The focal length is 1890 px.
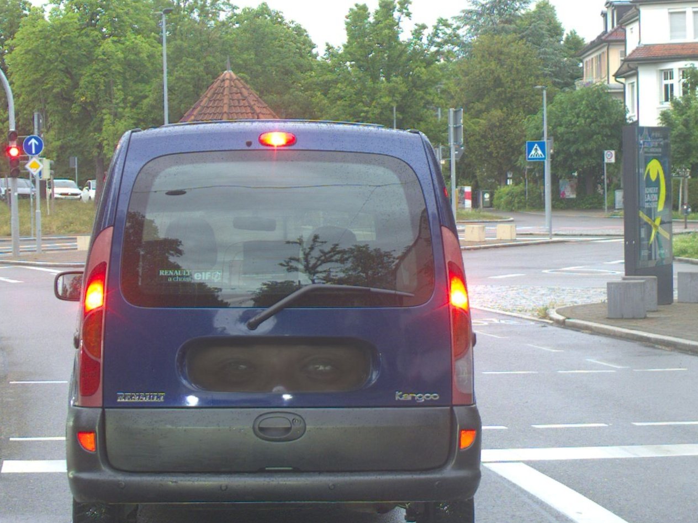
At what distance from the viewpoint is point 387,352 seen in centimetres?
707

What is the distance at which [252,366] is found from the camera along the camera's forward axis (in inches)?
276

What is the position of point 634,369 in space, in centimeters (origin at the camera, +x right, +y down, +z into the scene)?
(263, 99, 1753)

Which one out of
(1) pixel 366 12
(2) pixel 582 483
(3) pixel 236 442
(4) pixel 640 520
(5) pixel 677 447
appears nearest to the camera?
(3) pixel 236 442

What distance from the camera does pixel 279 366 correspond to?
702 cm

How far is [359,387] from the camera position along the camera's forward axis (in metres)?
7.06

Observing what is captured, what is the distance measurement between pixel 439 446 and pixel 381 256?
83 cm

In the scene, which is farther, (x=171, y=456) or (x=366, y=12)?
(x=366, y=12)

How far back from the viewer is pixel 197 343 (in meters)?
7.01

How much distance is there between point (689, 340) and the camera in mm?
19835

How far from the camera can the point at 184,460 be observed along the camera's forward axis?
7043 mm

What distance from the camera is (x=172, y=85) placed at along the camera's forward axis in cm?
7955

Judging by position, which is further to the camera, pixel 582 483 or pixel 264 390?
pixel 582 483

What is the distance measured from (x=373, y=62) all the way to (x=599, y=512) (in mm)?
69547

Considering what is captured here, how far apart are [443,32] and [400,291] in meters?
72.5

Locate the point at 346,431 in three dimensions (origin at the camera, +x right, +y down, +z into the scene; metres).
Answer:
(-0.01, 0.63, 7.05)

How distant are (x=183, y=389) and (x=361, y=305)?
28.8 inches

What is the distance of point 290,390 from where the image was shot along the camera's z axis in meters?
7.05

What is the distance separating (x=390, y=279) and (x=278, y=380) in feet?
1.93

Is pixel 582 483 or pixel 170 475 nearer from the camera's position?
pixel 170 475

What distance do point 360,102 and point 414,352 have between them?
73059mm

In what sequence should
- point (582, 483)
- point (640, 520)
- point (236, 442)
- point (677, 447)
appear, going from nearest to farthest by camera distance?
point (236, 442)
point (640, 520)
point (582, 483)
point (677, 447)

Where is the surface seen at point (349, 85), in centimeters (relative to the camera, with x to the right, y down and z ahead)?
(1, -725, 7845)
